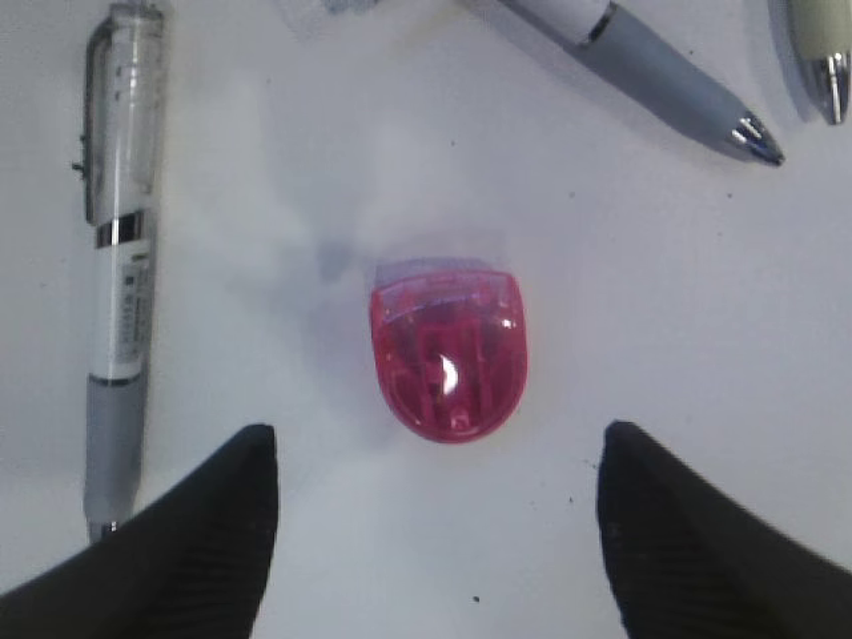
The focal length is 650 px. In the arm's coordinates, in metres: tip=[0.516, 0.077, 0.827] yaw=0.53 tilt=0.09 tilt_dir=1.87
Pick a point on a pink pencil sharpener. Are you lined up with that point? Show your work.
Pink pencil sharpener: pixel (449, 349)
Spot straight below the gripper: (433, 390)
Error right in the picture ≈ 0.003 m
Error up in the picture ≈ 0.010 m
Picture right, in the arm's axes = (cos(yaw), sin(yaw)) = (cos(0.53), sin(0.53)) = (0.863, 0.506)
Picture up, in the arm's axes = (-sin(yaw), cos(yaw)) = (-0.506, 0.863)
Move = error right · picture right + error up · picture up = 0.003 · (0.863, 0.506) + 0.010 · (-0.506, 0.863) = (-0.002, 0.010) m
Goal = tip + move = (0.516, 0.077) + (-0.002, 0.010) = (0.514, 0.087) m
Length of the move = √((-0.002)² + 0.010²) = 0.010 m
Lined up (within 0.02 m)? 0.010 < 0.02, so yes
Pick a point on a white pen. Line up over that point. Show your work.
White pen: pixel (121, 266)
Spot straight below the gripper: (433, 390)
Error right in the picture ≈ -0.072 m
Error up in the picture ≈ 0.028 m
Picture right, in the arm's axes = (cos(yaw), sin(yaw)) = (cos(0.53), sin(0.53)) = (0.863, 0.506)
Picture up, in the arm's axes = (-sin(yaw), cos(yaw)) = (-0.506, 0.863)
Move = error right · picture right + error up · picture up = -0.072 · (0.863, 0.506) + 0.028 · (-0.506, 0.863) = (-0.076, -0.012) m
Goal = tip + move = (0.516, 0.077) + (-0.076, -0.012) = (0.440, 0.065) m
Length of the move = √((-0.076)² + (-0.012)²) = 0.077 m
Lined up already (within 0.02 m)? 0.077 ≥ 0.02, so no
